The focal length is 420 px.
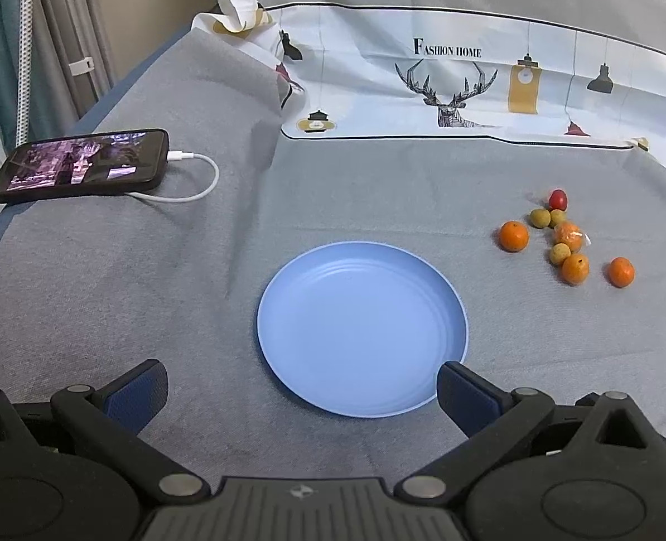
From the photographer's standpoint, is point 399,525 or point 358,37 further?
point 358,37

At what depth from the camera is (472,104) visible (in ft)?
2.273

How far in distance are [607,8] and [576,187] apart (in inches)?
14.70

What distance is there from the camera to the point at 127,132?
0.327 meters

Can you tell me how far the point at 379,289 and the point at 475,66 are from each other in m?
0.487

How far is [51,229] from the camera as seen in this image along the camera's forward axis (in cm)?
25.6

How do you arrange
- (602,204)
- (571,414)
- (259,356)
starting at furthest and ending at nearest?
1. (602,204)
2. (259,356)
3. (571,414)

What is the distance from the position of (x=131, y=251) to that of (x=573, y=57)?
0.777 meters

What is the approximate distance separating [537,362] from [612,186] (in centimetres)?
38.8

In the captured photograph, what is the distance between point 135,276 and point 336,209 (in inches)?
11.72

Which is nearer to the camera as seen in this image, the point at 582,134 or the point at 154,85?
the point at 154,85

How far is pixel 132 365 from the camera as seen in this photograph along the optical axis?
24.8cm

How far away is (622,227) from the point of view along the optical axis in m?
0.510

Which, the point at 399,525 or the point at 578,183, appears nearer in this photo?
the point at 399,525

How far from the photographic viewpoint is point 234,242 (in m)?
0.409

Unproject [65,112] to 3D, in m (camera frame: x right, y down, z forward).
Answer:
(-0.576, -0.345, 0.717)

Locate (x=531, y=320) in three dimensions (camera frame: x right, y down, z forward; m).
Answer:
(0.219, 0.055, 0.417)

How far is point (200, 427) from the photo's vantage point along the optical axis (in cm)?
27.0

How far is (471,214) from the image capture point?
0.524 meters

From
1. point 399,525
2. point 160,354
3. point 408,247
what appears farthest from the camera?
point 408,247

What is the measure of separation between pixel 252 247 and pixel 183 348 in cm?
17.5

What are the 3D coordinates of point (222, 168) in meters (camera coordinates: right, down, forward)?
(-0.112, -0.105, 0.404)

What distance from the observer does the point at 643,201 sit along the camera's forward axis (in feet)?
1.788
